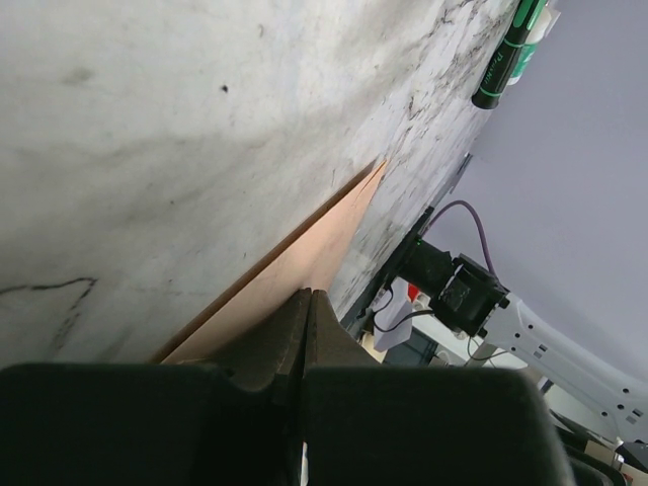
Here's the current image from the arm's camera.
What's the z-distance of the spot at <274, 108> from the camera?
0.063 m.
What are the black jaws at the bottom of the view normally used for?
They are normally used for gripping and picking up objects.
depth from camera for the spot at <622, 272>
0.720 m.
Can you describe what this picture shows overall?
Dark gripper jaws reach over a white and grey marble-patterned surface, close to a flat peach-tan item that looks like folded paper or card. A dark green and black marker-like object lies near the top right. On the right, a white robot arm with black parts and cables stands in front of a pale wall.
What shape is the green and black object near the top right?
Long and cylindrical, like a marker
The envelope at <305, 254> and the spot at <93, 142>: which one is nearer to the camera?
The spot at <93, 142>.
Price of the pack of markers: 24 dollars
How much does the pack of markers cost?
The pack of markers costs 24 dollars.
